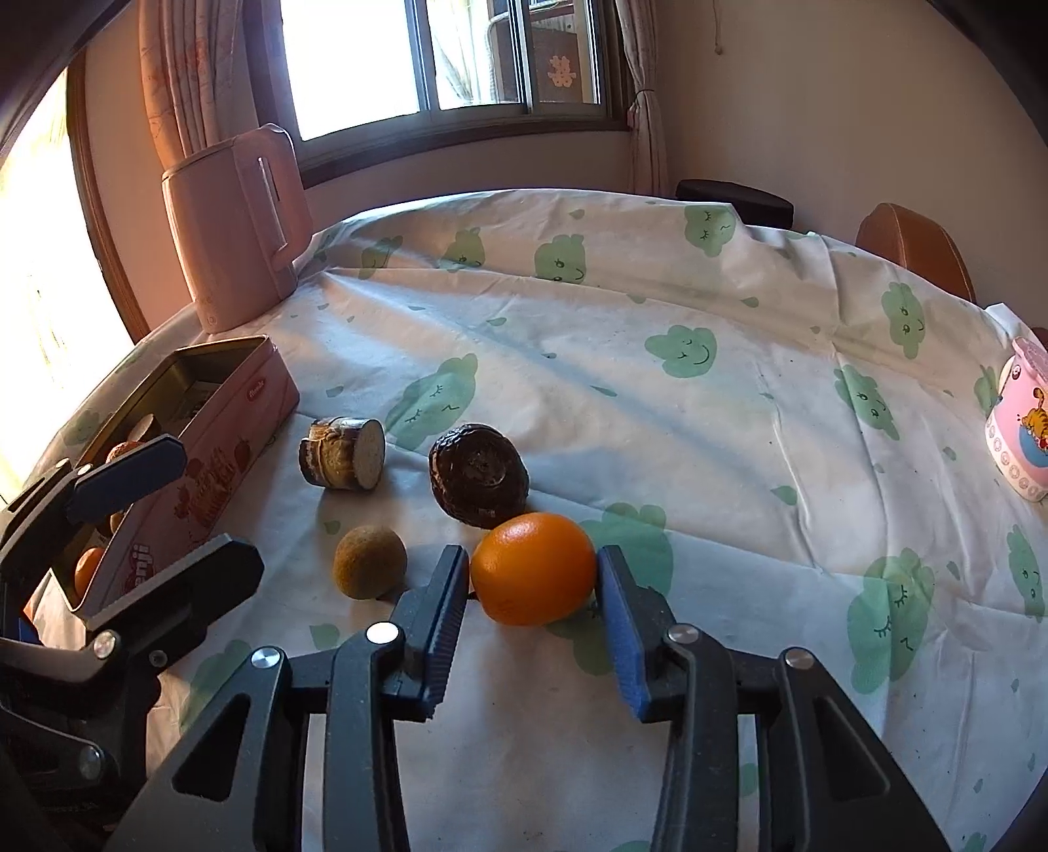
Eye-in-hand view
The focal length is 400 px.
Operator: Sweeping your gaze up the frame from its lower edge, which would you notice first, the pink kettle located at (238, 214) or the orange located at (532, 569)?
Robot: the orange
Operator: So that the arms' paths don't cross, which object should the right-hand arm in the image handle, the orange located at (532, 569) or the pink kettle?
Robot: the orange
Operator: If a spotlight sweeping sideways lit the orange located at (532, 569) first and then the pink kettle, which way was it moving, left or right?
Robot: left
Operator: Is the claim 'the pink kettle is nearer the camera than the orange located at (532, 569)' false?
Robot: yes
